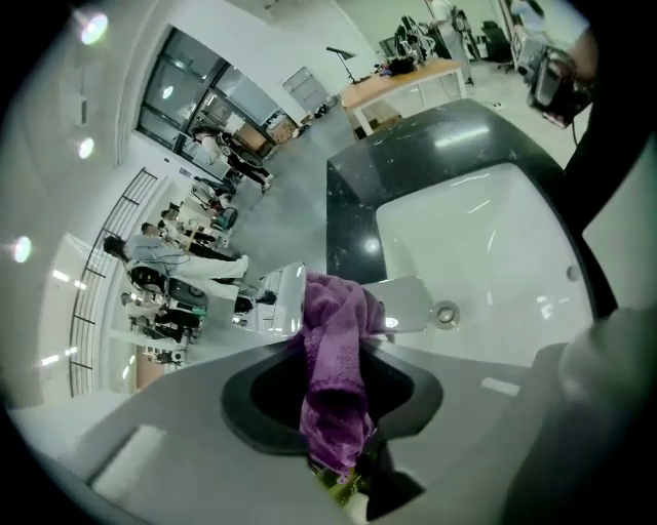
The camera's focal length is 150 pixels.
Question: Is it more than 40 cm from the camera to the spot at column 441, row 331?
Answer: No

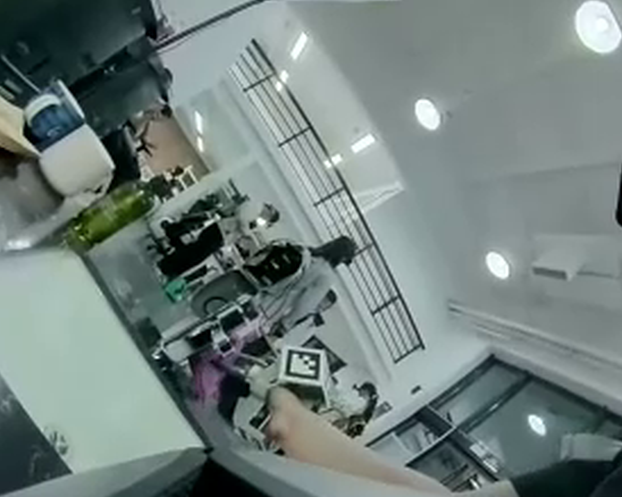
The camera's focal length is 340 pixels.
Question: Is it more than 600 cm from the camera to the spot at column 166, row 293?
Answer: No

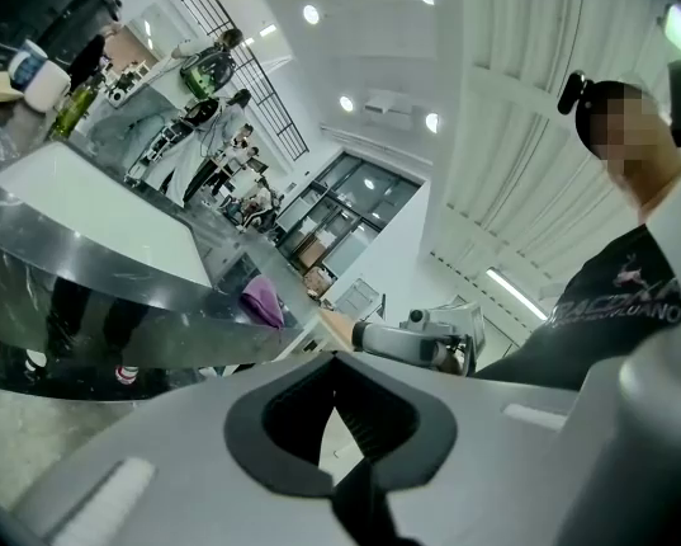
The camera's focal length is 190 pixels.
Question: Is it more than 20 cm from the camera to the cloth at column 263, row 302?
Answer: Yes

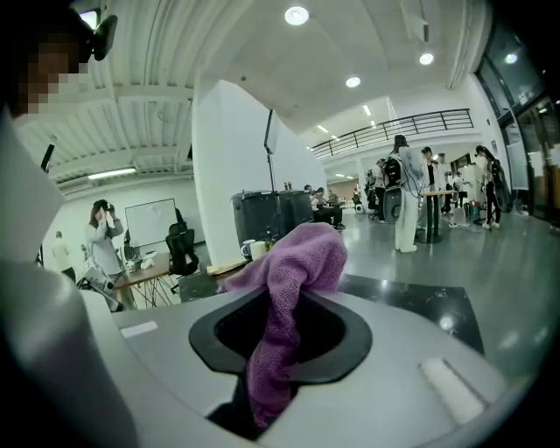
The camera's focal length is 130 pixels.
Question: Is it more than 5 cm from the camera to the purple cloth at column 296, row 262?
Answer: Yes

